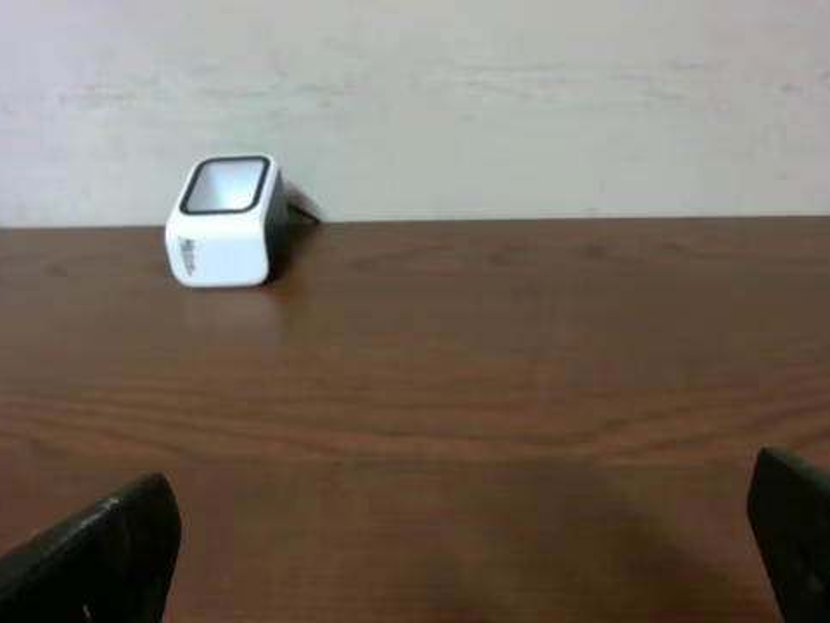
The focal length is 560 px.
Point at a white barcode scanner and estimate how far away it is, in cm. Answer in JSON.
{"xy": [230, 215], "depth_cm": 47.9}
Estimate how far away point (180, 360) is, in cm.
41.0
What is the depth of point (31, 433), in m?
0.349
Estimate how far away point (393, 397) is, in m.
0.365
